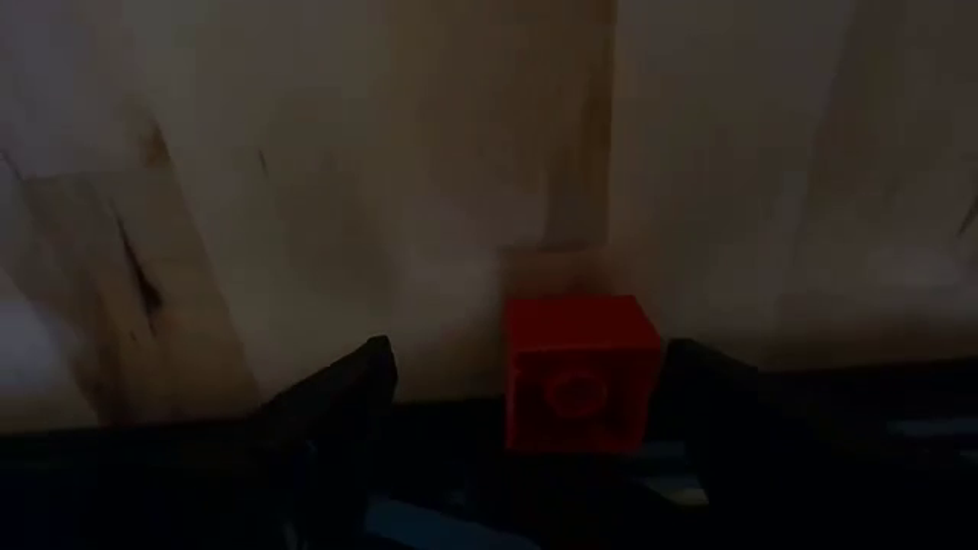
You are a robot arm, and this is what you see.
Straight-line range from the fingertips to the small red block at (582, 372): 10 mm.
